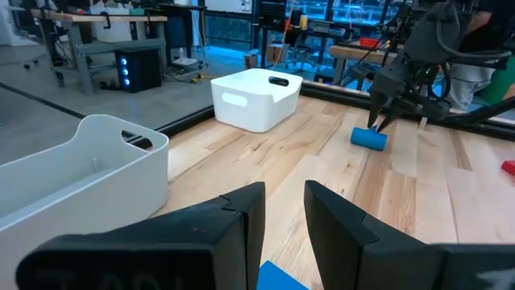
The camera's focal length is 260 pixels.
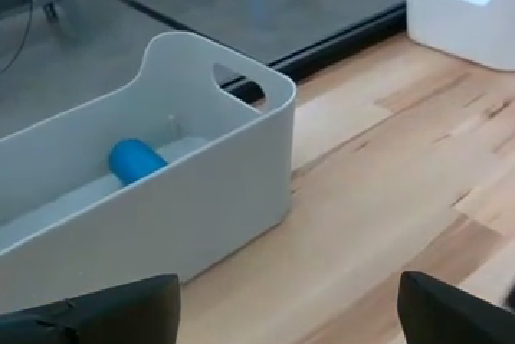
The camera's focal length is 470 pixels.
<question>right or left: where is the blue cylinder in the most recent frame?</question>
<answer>Left</answer>
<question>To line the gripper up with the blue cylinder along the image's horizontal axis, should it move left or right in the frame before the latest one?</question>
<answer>Right</answer>
